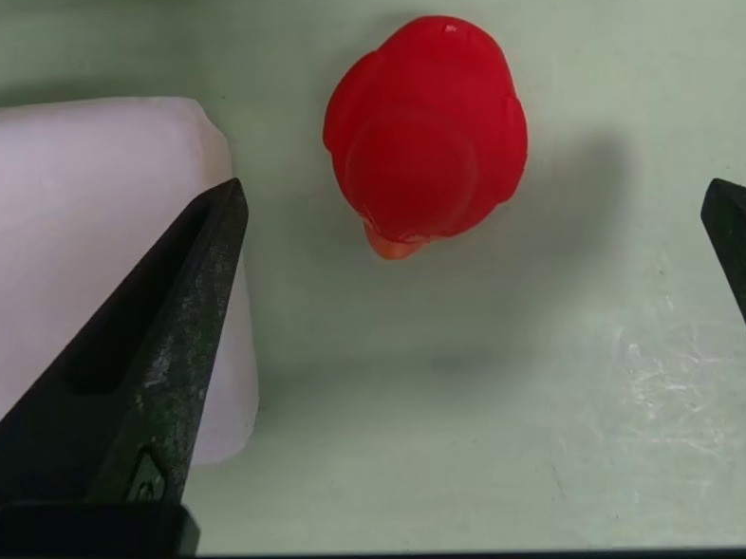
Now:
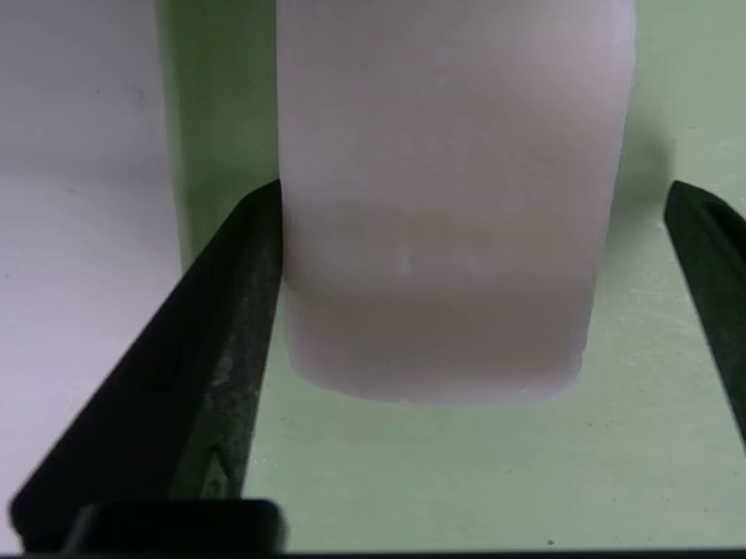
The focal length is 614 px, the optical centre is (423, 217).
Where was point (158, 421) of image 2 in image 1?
on the gripper
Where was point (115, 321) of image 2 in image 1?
out of view
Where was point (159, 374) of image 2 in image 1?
on the gripper
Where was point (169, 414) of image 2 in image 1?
on the gripper
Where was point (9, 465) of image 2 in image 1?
out of view
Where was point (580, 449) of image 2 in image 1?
[317, 525]
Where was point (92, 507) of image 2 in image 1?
on the gripper
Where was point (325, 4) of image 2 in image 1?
out of view
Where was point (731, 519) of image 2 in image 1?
out of view
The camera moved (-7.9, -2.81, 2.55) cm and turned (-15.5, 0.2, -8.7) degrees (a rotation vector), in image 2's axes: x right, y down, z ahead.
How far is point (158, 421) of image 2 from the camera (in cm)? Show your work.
In image 1: it moves with the camera, so can't triangulate
Depth ~ 7.0 cm
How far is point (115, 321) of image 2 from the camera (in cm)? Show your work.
In image 1: out of view, so can't triangulate
Depth ~ 15.4 cm
